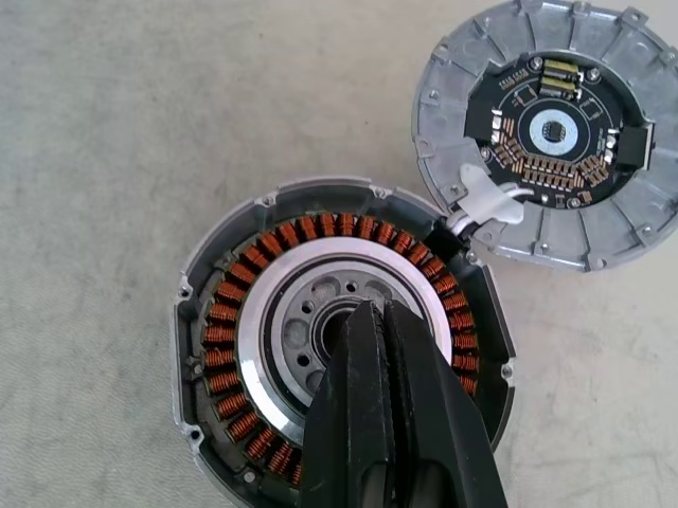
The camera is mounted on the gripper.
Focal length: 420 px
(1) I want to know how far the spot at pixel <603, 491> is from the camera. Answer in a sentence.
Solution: The spot at pixel <603, 491> sits about 12.8 cm away.
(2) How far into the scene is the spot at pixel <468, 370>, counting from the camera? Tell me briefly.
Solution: Depth: 11.5 cm.
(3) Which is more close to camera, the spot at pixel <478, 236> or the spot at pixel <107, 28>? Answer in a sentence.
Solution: I'd say the spot at pixel <478, 236>.
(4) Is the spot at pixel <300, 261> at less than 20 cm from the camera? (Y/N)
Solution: Y
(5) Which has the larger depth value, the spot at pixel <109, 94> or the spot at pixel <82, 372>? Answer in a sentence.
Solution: It would be the spot at pixel <109, 94>.
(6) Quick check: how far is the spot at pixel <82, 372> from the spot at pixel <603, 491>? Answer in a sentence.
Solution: That's roughly 16.0 cm.
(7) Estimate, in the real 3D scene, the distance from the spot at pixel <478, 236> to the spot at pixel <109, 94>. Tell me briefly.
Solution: Close to 13.7 cm.
